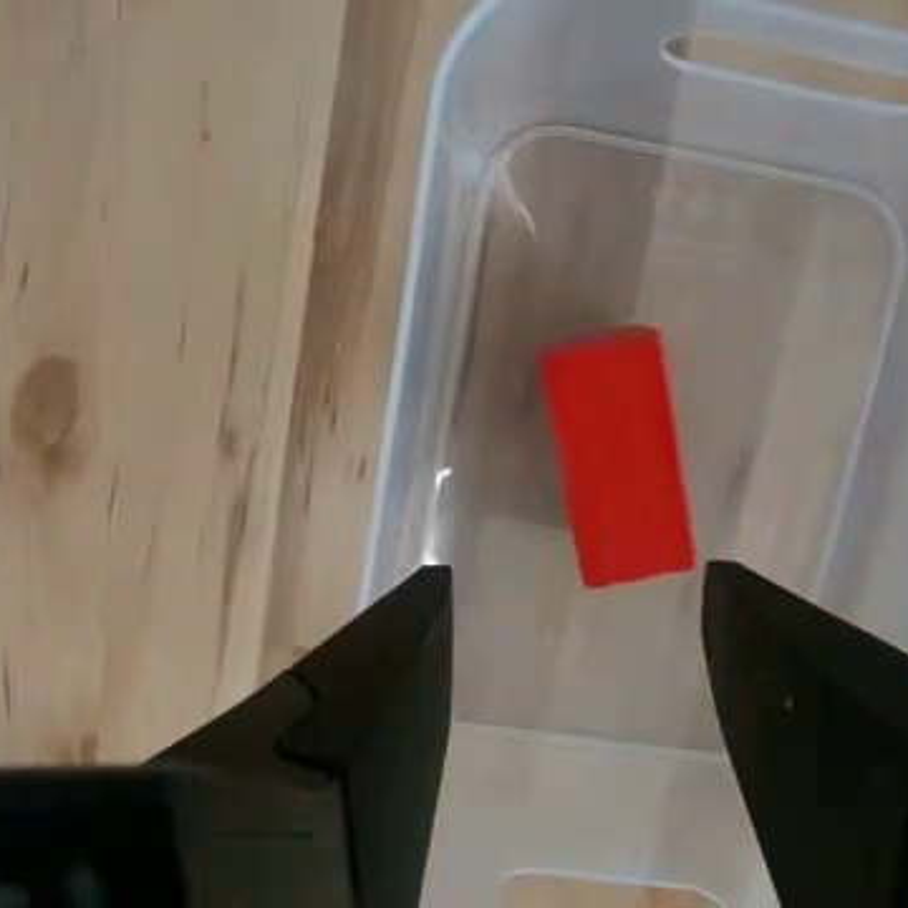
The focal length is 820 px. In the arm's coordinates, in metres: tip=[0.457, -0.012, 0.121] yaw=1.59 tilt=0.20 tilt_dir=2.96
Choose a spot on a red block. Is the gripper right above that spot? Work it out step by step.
Red block: pixel (604, 374)
Going straight down, the gripper lands at: (531, 450)
Gap right in the picture ≈ 0.015 m
Gap up in the picture ≈ 0.024 m
Picture right, in the arm's axes = (cos(yaw), sin(yaw)) = (cos(1.59), sin(1.59)) = (-0.019, 1.000)
Picture up, in the arm's axes = (-sin(yaw), cos(yaw)) = (-1.000, -0.019)
Move = gap right * picture right + gap up * picture up = 0.015 * (-0.019, 1.000) + 0.024 * (-1.000, -0.019) = (-0.024, 0.015) m
New position = tip + move = (0.457, -0.012) + (-0.024, 0.015) = (0.433, 0.003) m
Length of the move = sqrt((-0.024)^2 + 0.015^2) = 0.028 m
Lined up (within 0.02 m)? 0.028 >= 0.02, so no
